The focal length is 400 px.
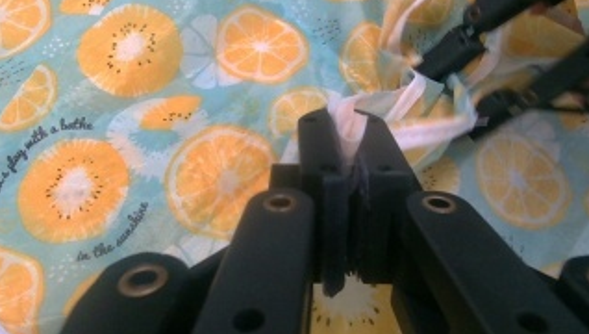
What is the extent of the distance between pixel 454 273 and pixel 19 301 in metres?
0.167

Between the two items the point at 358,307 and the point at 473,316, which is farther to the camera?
the point at 358,307

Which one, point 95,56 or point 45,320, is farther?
point 95,56

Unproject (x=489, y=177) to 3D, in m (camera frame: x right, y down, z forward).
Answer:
(0.093, 0.005, 0.187)

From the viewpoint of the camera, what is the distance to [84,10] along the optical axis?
220 millimetres

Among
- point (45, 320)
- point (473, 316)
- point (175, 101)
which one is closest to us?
point (473, 316)

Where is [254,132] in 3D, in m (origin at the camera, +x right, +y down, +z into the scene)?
(-0.018, -0.016, 0.186)

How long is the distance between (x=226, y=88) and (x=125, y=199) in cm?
7.0

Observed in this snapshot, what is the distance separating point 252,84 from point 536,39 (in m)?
0.138

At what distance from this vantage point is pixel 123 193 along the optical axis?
7.02 inches

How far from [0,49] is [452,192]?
0.770 feet

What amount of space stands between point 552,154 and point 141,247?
19.8cm

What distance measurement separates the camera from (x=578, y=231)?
0.181 m

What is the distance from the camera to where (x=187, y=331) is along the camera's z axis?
2.48 inches

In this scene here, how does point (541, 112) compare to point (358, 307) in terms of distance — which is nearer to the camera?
point (358, 307)

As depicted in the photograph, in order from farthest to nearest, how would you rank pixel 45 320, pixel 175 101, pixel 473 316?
pixel 175 101 → pixel 45 320 → pixel 473 316

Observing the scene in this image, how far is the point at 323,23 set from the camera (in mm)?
219

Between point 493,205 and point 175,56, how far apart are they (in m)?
0.169

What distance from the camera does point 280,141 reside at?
0.184 meters

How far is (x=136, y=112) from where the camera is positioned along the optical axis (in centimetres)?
19.4

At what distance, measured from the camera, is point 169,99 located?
19.6cm

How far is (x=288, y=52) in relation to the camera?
8.16 inches

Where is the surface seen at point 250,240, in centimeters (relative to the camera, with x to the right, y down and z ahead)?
(-0.8, 1.3, 7.1)
